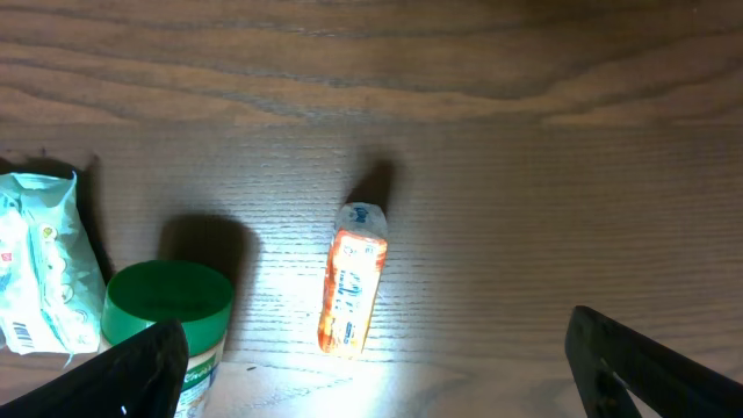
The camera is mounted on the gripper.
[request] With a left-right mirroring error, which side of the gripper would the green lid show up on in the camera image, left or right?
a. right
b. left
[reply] a
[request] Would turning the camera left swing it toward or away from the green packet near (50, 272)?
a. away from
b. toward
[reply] b
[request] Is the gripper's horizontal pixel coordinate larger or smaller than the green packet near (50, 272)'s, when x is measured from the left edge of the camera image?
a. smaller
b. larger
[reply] b
